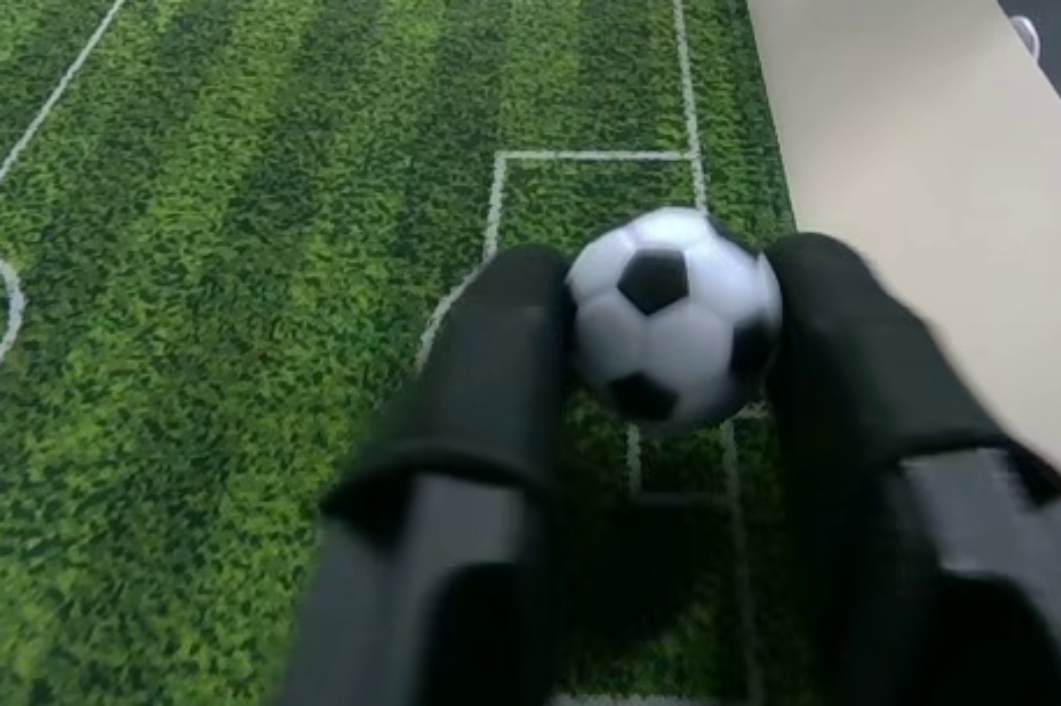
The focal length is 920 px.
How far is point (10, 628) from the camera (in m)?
0.094
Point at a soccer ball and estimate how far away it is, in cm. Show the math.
Pixel: (669, 314)
Opposite edges: (663, 210), (691, 426)
Size in pixels = √((691 - 663)² + (426 - 210)²) = 218 px
Actual size ≈ 2.2 cm
Depth = focal length · actual size / size in pixels = 920 · 2.2 / 218 = 9.3 cm
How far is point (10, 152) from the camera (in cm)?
15.0
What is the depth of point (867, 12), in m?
0.184
